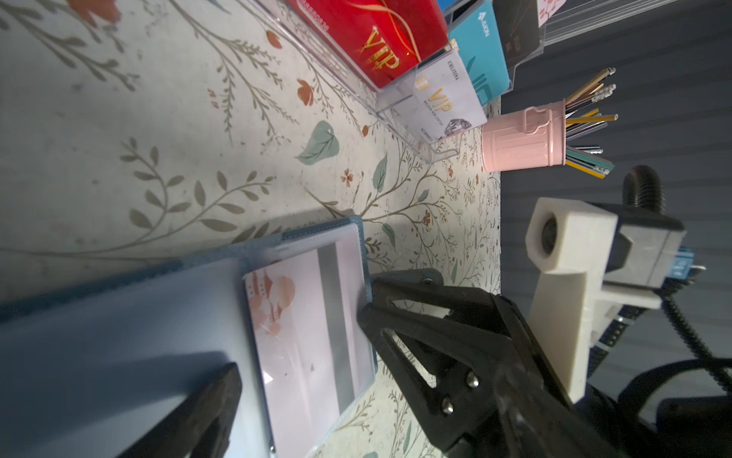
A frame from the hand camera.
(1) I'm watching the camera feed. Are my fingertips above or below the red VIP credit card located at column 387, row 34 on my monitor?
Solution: Below
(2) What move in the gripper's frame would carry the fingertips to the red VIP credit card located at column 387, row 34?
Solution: Right: 0.014 meters / up: 0.114 meters / forward: 0.110 meters
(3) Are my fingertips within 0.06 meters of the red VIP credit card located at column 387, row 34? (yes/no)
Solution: No
